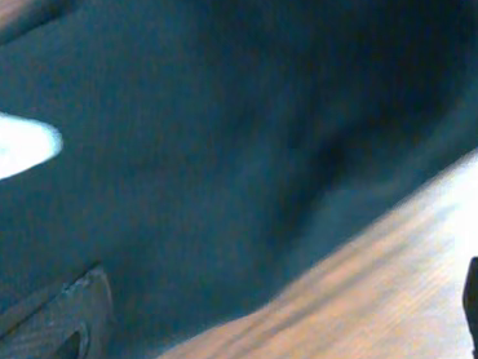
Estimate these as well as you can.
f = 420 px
When listing objects in order starting from the image's right edge, does the white printed logo come after or before the gripper? After.
If someone blew on the white printed logo from the side facing the middle of the photo, which way would it drift in the image, left or right? Left.
